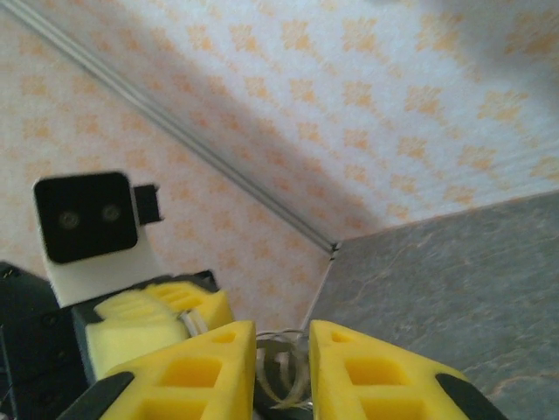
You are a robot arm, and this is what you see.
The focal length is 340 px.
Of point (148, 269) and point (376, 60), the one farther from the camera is point (376, 60).
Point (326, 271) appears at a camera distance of 86.5cm.
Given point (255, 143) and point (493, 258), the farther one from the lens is point (255, 143).
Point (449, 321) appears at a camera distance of 48.6cm.
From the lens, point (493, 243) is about 50.7cm away.
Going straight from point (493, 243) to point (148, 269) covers 50.5cm.
